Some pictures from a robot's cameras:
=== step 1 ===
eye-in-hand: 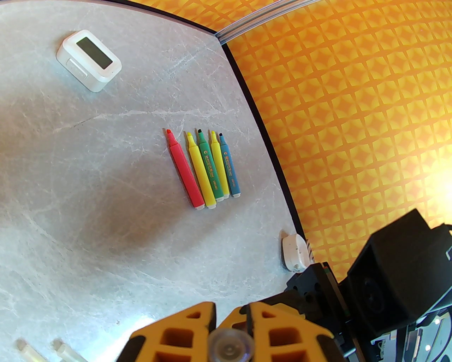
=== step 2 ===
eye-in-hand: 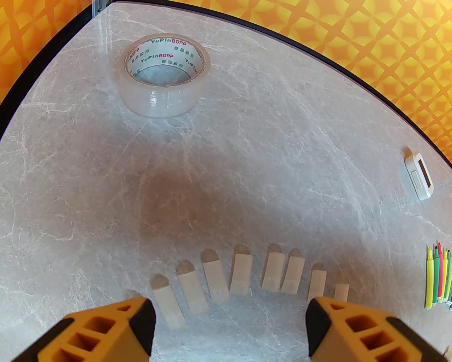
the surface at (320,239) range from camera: 24 centimeters
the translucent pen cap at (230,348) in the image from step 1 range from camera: 6 centimeters
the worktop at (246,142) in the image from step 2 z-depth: 25 centimeters
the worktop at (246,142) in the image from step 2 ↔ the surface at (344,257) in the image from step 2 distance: 17 centimeters
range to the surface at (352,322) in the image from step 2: 7 centimeters
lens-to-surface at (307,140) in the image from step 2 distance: 28 centimeters
